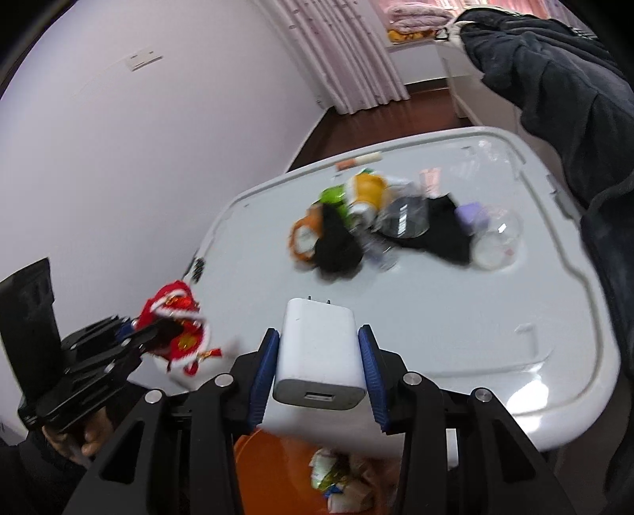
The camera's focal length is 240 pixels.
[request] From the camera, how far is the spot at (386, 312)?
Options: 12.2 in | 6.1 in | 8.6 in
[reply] 8.6 in
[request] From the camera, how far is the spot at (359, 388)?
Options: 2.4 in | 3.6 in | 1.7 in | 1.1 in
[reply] 3.6 in
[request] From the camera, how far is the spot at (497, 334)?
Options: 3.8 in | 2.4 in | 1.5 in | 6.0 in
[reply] 6.0 in
